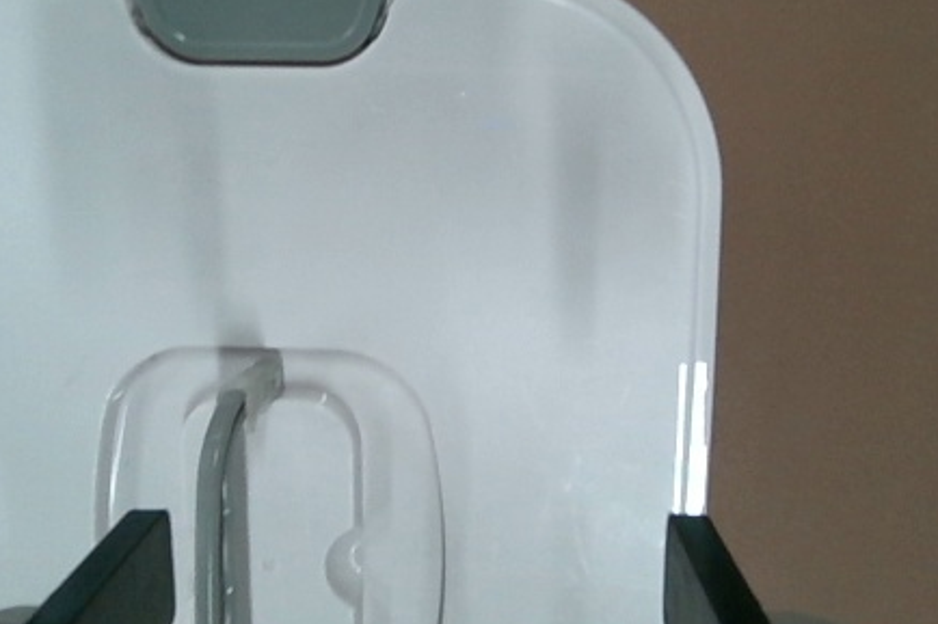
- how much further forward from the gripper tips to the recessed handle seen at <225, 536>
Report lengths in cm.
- Approx. 6.4 centimeters
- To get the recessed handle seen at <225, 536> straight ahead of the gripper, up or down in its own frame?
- Down
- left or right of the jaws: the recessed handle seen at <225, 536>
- Left
